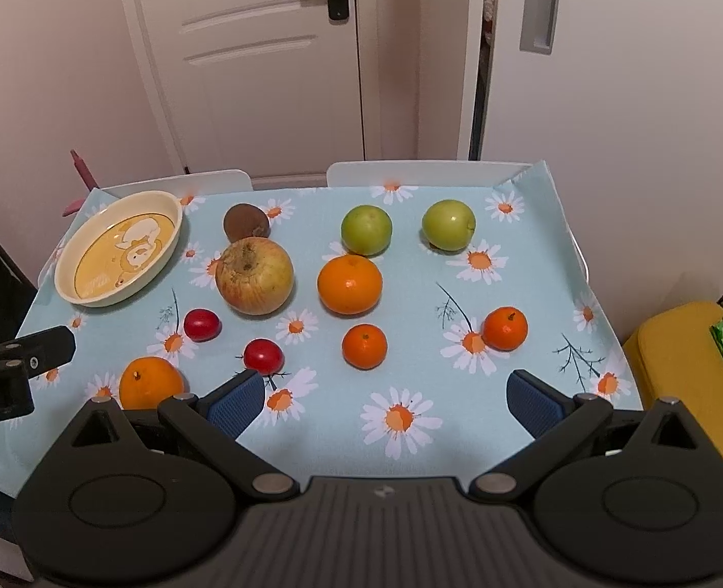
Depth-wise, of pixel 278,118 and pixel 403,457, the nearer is pixel 403,457.
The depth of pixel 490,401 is 0.290m.
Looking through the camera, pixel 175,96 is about 1.176m away.
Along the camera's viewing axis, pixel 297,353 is 0.334m out.
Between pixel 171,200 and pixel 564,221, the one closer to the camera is pixel 564,221.
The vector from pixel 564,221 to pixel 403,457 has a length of 0.286m.
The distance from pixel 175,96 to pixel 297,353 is 1.331m.
